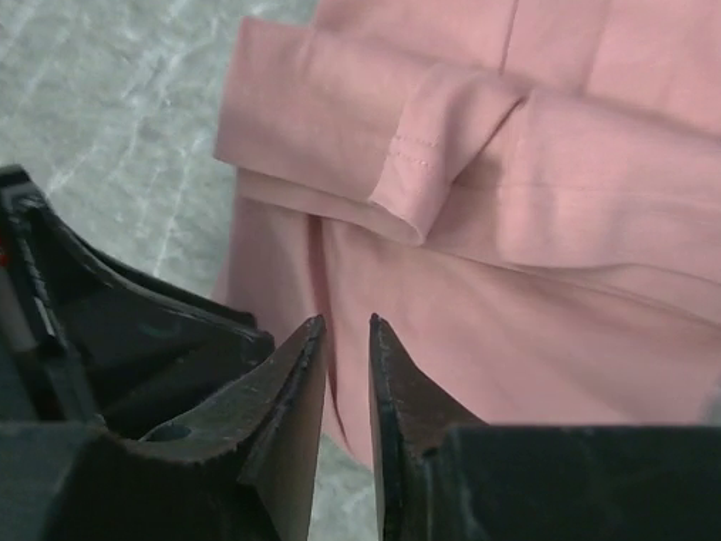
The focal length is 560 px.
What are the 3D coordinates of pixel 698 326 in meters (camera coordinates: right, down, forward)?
(0.119, 0.020, 0.194)

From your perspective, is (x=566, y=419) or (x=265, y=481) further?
(x=566, y=419)

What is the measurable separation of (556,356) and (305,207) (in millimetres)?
116

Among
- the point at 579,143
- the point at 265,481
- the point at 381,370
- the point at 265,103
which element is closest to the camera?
the point at 265,481

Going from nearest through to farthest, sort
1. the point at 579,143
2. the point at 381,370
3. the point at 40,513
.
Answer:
the point at 40,513 < the point at 381,370 < the point at 579,143

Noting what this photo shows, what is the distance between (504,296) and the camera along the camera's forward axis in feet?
0.70

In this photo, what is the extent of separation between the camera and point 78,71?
1.142ft

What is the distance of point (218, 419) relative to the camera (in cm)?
8.3

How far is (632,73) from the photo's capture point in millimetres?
195

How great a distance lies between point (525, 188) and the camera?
188mm

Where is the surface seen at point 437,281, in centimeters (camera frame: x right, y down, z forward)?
(3.0, 0.4, 22.1)

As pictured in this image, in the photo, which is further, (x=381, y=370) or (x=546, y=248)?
(x=546, y=248)

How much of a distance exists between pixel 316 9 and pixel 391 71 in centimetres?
5.5

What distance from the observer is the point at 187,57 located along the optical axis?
0.30 meters

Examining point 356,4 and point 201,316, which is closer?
point 201,316

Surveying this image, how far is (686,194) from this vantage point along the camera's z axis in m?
0.18

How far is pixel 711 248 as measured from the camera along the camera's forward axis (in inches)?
7.28

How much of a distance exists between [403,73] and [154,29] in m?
0.18

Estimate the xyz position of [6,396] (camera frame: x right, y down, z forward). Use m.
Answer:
(-0.105, 0.037, 0.166)

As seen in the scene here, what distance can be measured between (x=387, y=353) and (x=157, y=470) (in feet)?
0.25

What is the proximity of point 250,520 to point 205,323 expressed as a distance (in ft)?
0.52

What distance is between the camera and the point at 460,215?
21.2 centimetres

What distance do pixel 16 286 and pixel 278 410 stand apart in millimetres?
120
